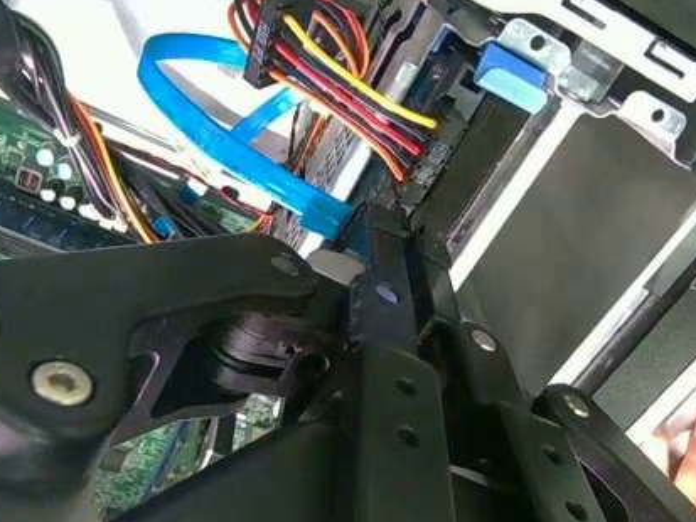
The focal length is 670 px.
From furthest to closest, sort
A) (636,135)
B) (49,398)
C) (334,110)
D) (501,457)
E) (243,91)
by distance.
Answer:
(243,91) > (636,135) > (334,110) > (501,457) > (49,398)

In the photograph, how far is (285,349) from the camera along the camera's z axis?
0.374ft

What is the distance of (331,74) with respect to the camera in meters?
0.161

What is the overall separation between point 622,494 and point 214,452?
240 millimetres

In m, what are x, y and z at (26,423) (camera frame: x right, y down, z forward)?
(-0.032, 0.016, 0.066)

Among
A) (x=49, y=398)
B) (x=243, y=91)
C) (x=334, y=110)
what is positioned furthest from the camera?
(x=243, y=91)

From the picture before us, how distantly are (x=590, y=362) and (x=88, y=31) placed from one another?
251 millimetres

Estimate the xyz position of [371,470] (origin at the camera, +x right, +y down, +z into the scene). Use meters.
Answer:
(0.003, 0.024, 0.075)

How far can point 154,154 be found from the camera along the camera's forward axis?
0.896ft

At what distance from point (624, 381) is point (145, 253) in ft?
0.456

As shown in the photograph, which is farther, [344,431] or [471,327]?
[471,327]

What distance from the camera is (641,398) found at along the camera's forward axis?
18.4 cm

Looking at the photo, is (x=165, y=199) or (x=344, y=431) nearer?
(x=344, y=431)

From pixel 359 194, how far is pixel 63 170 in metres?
0.181

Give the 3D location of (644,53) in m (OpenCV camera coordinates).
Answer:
(0.063, -0.044, 0.143)

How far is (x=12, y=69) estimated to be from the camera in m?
0.218

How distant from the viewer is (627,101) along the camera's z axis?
0.160 m

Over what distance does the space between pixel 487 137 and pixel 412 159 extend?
0.021 m

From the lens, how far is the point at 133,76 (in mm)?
309

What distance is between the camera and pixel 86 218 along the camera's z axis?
0.312 m

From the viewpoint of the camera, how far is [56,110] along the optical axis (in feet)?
0.775

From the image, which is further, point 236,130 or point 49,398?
point 236,130

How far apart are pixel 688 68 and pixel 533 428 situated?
0.307ft
